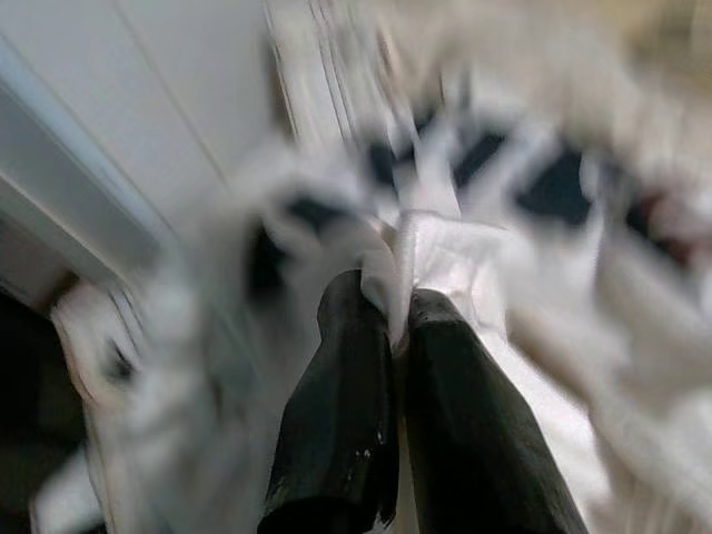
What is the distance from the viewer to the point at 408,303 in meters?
0.08

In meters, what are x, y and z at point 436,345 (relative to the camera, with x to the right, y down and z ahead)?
(0.013, 0.013, 0.072)

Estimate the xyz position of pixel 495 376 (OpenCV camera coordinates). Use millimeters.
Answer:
(21, 17, 67)

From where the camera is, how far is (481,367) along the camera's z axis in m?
0.07

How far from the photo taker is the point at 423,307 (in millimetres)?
81

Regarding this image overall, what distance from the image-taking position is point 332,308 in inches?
3.18

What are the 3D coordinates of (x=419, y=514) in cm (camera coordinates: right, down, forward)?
(0.9, 3.6, 6.4)

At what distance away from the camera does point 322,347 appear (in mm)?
71

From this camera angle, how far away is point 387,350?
0.232ft

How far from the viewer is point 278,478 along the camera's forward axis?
0.06m

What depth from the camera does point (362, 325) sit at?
74 mm

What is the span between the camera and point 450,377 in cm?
6.6
